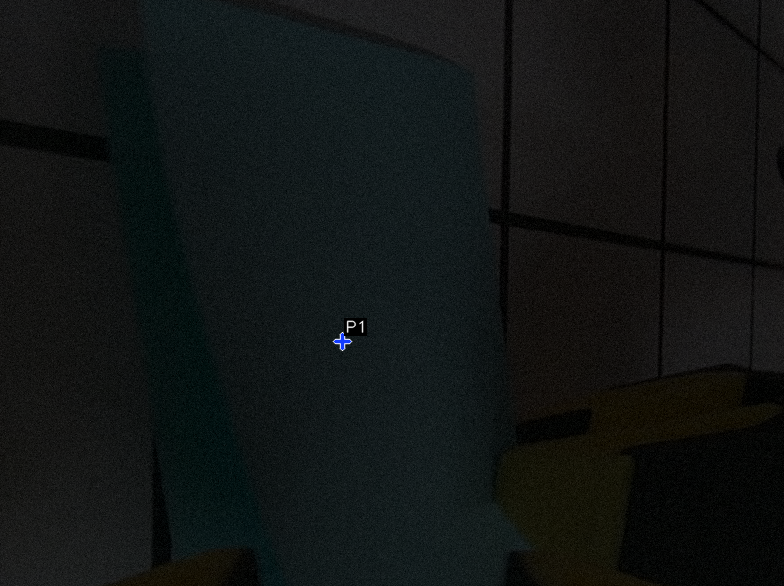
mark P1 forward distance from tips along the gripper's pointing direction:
6.4 cm
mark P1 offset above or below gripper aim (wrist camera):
up by 0.3 cm
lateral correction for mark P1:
left by 0.8 cm
